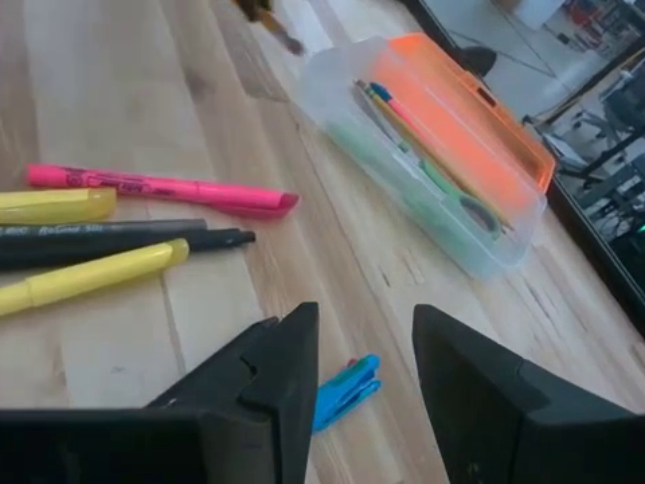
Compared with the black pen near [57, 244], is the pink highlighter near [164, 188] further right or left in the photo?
right
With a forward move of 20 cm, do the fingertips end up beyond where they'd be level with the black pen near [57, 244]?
yes
